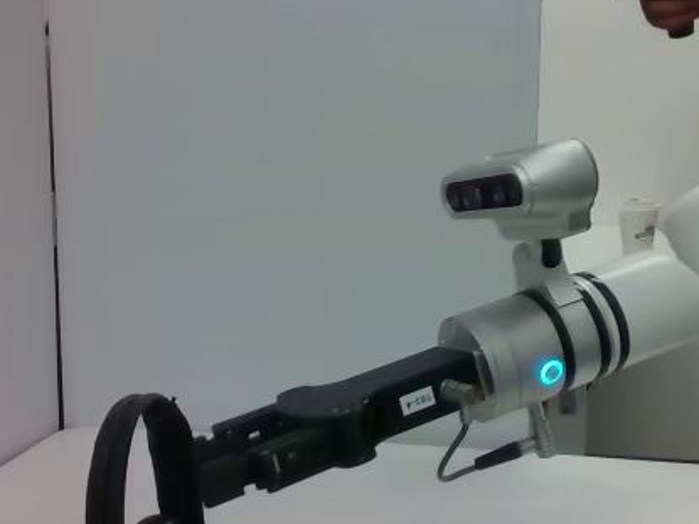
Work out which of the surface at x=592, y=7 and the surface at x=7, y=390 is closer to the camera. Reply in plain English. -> Pretty sure it's the surface at x=7, y=390.
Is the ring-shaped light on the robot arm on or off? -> It is on.
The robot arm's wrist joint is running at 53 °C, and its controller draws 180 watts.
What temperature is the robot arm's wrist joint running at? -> The wrist joint is running at 53 °C.
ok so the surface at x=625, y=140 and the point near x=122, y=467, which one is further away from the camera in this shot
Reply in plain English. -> The surface at x=625, y=140.
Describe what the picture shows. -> A silver and white robot arm with a camera mounted on top and a black gripper reaches over a white surface, near a black curved strap-like object, with pale panels behind.
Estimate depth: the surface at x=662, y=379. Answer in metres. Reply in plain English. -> I'd say 2.15 m.
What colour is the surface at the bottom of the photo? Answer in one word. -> White
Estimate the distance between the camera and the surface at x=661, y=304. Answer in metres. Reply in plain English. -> Somewhere near 0.57 m.
